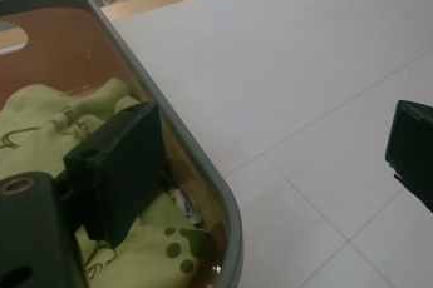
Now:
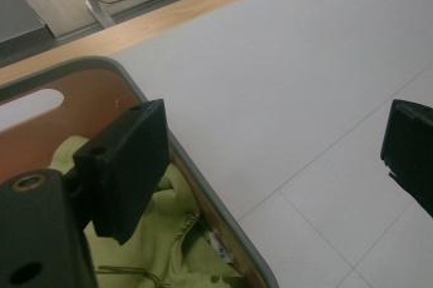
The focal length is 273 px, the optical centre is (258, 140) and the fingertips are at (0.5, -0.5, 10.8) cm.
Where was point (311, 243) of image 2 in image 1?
[299, 211]
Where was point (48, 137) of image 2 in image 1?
[3, 81]
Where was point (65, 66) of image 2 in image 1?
out of view
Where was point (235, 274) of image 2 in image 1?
[198, 229]
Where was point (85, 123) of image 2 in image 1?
[51, 71]
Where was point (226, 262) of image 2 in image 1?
[192, 223]
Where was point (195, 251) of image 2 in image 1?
[154, 207]
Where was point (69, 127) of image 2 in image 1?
[31, 73]
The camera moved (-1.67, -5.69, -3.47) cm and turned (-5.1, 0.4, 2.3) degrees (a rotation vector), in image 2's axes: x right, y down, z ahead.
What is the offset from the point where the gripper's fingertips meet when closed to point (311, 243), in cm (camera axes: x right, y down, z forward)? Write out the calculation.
Match in image 1: (299, 211)
Lens distortion: small
Without the rotation = (299, 211) rotated by (5.1, -0.4, -2.3) degrees = (299, 184)
Disparity in y = 184 - 243 = -59 px
Pixels from centre = 184 - 140 = 44 px
Depth = (focal length * move down - pixels from centre * move ahead) / disparity = (273 * (-5.69) - 44 * (-3.47)) / (-59) = (-1553.37 - (-152.68)) / (-59) = -1400.69 / (-59) = 23.7 cm
Right of the camera = (x - centre x) * depth / focal length = (311 - 258) * 23.7 / 273 = 4.6 cm
Down from the camera = (y - centre y) * depth / focal length = (243 - 140) * 23.7 / 273 = 8.9 cm
From the fingertips = (right, down, depth) - fingertips = (4.6, 8.9, 23.7) - (0.5, -0.5, 10.8) = (4.1, 9.4, 12.9) cm
Would closing now pinch that exact spot? no
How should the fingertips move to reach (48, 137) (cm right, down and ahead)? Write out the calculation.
Match in image 1: (3, 81)
Lens distortion: small
Without the rotation = (3, 81) rotated by (5.1, -0.4, -2.3) degrees = (-9, 65)
Disparity in y = 65 - 137 = -72 px
Pixels from centre = 65 - 140 = -75 px
Depth = (focal length * move down - pixels from centre * move ahead) / disparity = (273 * (-5.69) - (-75) * (-3.47)) / (-72) = (-1553.37 - 260.25) / (-72) = -1813.62 / (-72) = 25.2 cm
Right of the camera ~ -19.6 cm
Down from the camera ~ -0.3 cm
From the fingertips = (right, down, depth) - fingertips = (-19.6, -0.3, 25.2) - (0.5, -0.5, 10.8) = (-20.1, 0.2, 14.4) cm
Would closing now pinch that exact spot? no
